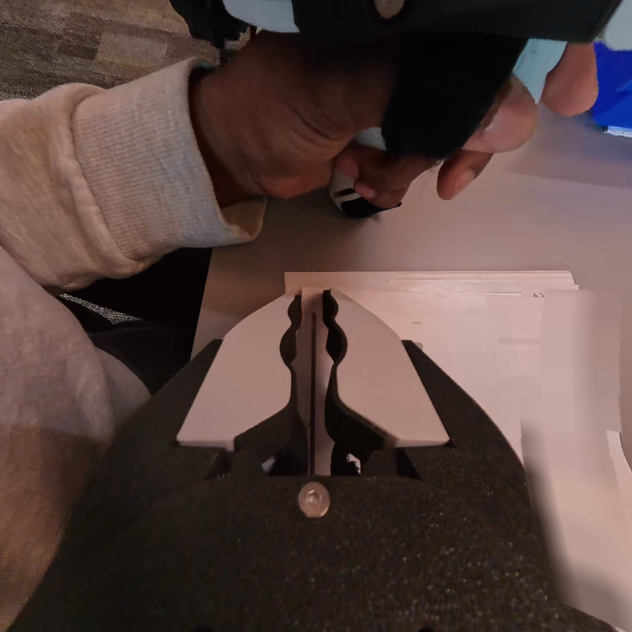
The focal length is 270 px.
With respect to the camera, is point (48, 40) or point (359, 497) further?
point (48, 40)

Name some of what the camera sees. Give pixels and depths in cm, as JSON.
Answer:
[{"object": "white instruction booklet", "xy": [444, 342], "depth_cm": 15.1}, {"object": "cream sleeve", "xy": [119, 164], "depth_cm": 11.6}]

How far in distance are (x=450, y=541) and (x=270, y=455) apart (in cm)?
4.5

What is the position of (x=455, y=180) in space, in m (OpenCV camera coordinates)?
(0.050, -0.048, 0.095)

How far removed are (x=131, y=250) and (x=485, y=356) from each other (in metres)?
0.203

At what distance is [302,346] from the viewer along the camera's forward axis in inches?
5.61

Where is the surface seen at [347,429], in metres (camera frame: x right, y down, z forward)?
(0.008, 0.030, 0.070)

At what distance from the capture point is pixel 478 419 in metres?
0.068

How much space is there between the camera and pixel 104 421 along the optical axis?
0.458ft

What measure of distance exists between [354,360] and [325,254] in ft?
0.283

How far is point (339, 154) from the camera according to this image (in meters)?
0.115

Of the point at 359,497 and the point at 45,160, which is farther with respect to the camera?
the point at 45,160

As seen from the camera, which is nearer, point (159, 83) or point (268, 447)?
point (268, 447)

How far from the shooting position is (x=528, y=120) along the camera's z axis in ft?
0.226

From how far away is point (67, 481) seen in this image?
0.366 feet

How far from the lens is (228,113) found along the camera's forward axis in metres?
0.101

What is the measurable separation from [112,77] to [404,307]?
1353 mm

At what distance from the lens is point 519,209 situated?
17.3 cm
